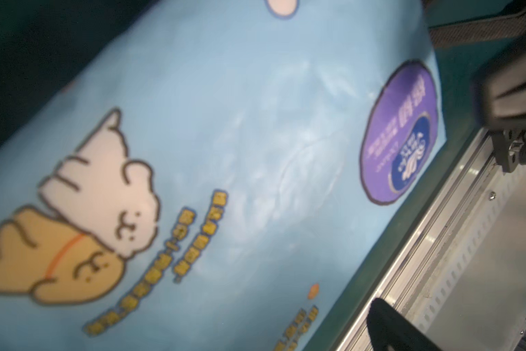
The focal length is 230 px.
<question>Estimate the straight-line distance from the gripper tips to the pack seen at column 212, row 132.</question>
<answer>Around 7.5 cm to the pack seen at column 212, row 132.</answer>
